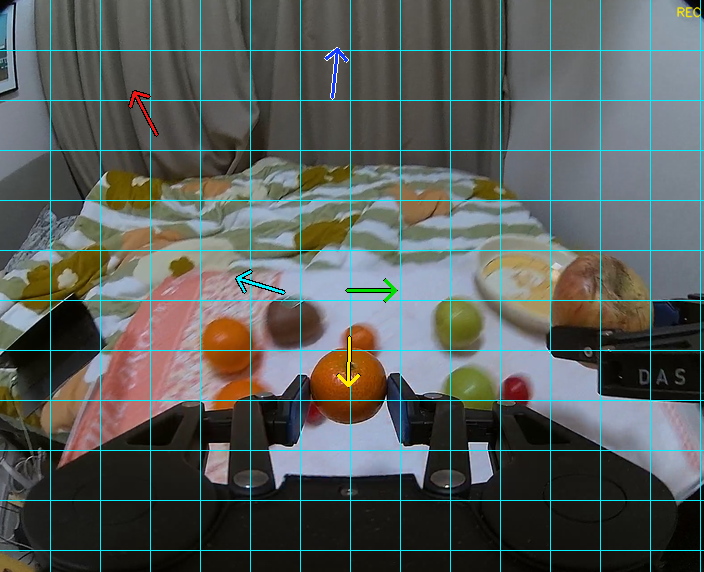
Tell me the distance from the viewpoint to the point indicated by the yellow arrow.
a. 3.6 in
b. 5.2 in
b.
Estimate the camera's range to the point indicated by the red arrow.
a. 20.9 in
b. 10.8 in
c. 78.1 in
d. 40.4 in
d.
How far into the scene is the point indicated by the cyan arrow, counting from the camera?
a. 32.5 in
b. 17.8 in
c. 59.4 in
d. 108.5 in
b.
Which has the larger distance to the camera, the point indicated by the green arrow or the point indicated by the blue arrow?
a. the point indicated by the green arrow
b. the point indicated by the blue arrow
b.
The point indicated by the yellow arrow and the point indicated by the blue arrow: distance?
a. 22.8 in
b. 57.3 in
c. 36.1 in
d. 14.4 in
b.
